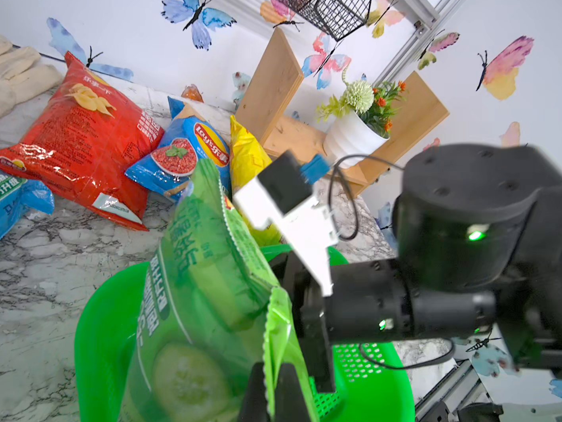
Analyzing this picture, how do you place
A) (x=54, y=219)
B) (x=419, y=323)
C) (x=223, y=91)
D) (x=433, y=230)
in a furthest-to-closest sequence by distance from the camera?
(x=223, y=91)
(x=54, y=219)
(x=419, y=323)
(x=433, y=230)

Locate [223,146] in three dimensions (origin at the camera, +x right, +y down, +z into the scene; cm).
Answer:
(-10.6, -11.0, 49.2)

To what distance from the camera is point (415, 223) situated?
0.126 meters

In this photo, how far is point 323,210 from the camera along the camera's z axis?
0.549ft

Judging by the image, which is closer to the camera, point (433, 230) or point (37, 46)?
point (433, 230)

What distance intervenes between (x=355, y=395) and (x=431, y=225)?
0.386m

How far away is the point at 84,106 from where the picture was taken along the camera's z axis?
321 mm

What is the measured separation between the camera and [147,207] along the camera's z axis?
1.310 feet

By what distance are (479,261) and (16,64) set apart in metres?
0.592

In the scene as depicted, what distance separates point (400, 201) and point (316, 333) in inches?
3.32

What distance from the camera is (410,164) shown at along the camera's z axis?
0.454ft

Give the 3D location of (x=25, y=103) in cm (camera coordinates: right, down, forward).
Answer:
(-37.1, -14.5, 37.7)

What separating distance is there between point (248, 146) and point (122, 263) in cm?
25.1

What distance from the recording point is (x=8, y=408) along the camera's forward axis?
0.704 ft

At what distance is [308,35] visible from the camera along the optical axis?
2.154ft

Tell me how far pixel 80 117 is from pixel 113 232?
0.447 feet

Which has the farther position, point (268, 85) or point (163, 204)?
point (268, 85)

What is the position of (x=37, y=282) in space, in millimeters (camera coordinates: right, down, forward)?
(-264, 73, 274)

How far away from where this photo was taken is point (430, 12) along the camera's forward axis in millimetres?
712

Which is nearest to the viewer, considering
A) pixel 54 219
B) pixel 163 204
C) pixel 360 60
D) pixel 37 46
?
pixel 54 219

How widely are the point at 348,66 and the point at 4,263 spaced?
32.50 inches

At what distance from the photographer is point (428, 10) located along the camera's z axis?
0.707 meters

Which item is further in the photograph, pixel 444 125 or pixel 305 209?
pixel 444 125
